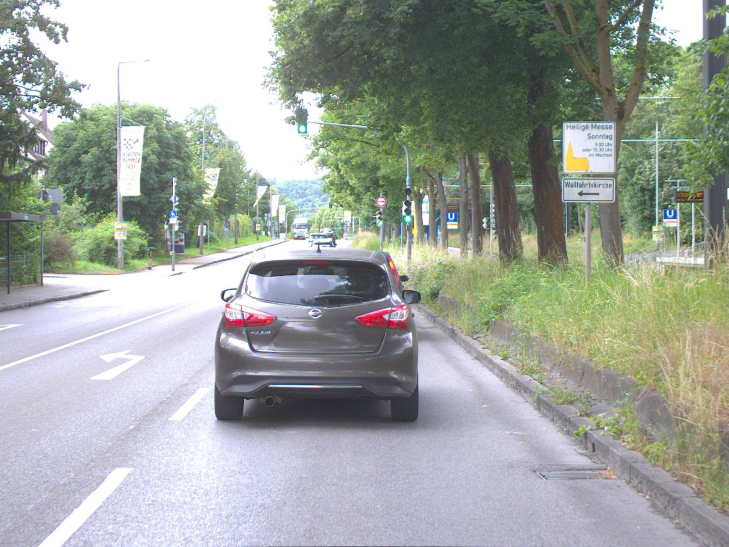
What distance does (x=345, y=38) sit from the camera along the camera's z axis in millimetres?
32265

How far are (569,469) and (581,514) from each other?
6.03 feet

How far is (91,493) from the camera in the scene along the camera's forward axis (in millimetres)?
9545

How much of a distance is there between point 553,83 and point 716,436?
21.5 meters

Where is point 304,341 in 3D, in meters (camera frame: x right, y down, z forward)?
(-0.48, 0.54, 12.59)

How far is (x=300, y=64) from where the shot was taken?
3208cm

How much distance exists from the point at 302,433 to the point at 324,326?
88cm

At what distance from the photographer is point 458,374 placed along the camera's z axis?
1907 cm

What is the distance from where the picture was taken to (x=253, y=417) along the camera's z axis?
525 inches

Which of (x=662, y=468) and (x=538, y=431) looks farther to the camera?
(x=538, y=431)

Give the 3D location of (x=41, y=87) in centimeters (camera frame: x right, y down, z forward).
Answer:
(-937, -535, 4520)

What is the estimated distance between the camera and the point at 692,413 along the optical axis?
29.8ft

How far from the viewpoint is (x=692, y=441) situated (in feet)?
29.6

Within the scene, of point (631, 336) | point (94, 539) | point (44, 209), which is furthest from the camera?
point (44, 209)

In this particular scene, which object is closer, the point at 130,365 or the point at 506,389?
the point at 506,389

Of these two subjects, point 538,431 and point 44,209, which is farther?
point 44,209

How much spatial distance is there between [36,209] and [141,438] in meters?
40.4

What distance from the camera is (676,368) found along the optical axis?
11.2 metres

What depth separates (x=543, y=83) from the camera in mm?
30081

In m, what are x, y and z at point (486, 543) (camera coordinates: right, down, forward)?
(0.64, 1.40, 8.13)

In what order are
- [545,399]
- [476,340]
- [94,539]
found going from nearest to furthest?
[94,539]
[545,399]
[476,340]

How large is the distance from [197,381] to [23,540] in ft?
31.4

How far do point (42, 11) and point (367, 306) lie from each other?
3430 centimetres
